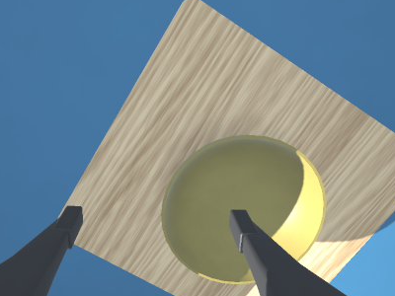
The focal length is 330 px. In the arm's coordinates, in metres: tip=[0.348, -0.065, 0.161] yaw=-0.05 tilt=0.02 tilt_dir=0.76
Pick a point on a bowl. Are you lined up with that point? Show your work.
Bowl: at (246, 185)
Spot straight below the gripper: (155, 127)
Offset right in the image ~ 0.113 m
Offset up in the image ~ -0.069 m
Image right, in the arm's axes = (cos(yaw), sin(yaw)) = (cos(-0.05), sin(-0.05)) = (0.999, -0.050)
Image up, in the arm's axes = (-sin(yaw), cos(yaw)) = (0.050, 0.999)
Move = offset right * image right + offset up * image up = 0.113 * (0.999, -0.050) + (-0.069) * (0.050, 0.999) = (0.109, -0.075) m
Goal = tip + move = (0.348, -0.065) + (0.109, -0.075) = (0.457, -0.140) m
Distance to move = sqrt(0.109**2 + (-0.075)**2) = 0.132 m
Lined up (within 0.02 m)? 0.132 >= 0.02, so no
